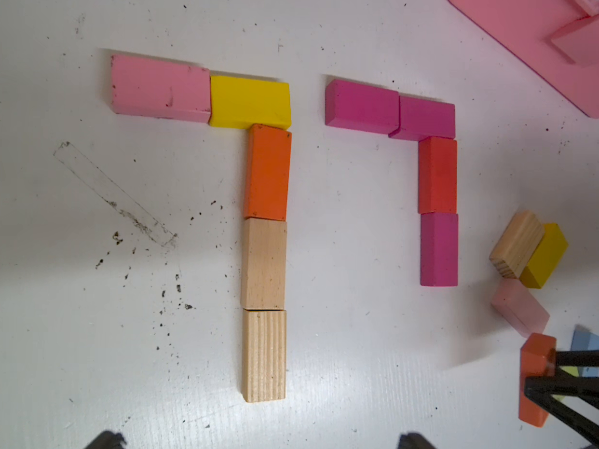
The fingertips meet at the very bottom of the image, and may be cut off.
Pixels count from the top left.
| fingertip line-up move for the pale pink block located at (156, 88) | left by 6.6 centimeters, up by 8.9 centimeters |
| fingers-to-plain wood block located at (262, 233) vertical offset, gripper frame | up by 0.4 centimeters |
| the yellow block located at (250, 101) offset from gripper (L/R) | left by 0.9 centimeters |
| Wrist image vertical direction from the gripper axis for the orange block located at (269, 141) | up |
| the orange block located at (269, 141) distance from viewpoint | 22.5 centimeters |
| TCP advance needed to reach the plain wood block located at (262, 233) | 14.8 centimeters |
